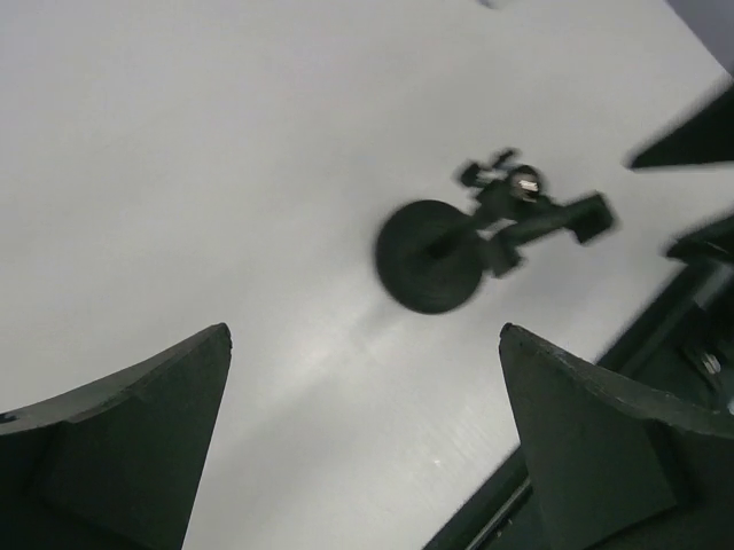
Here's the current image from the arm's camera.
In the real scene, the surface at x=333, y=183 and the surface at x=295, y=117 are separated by 8 centimetres, point to point.
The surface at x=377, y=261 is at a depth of 42 centimetres.
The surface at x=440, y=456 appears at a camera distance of 40 centimetres.
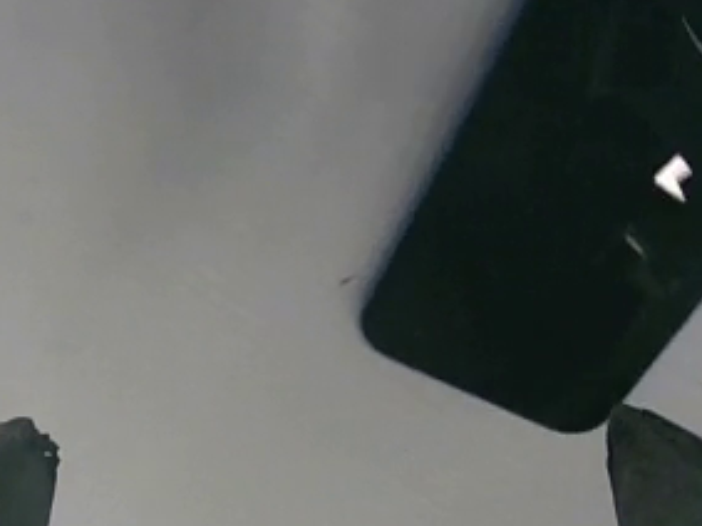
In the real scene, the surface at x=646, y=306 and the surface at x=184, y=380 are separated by 12 centimetres, point to point.
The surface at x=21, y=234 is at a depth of 25 centimetres.
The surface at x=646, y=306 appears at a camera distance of 23 centimetres.
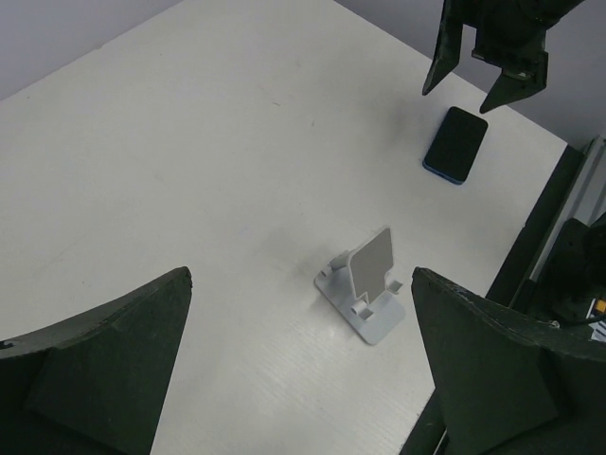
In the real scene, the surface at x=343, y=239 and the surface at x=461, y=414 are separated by 40 centimetres, point to point.
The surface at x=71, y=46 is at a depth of 56 centimetres.
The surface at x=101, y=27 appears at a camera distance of 58 centimetres.
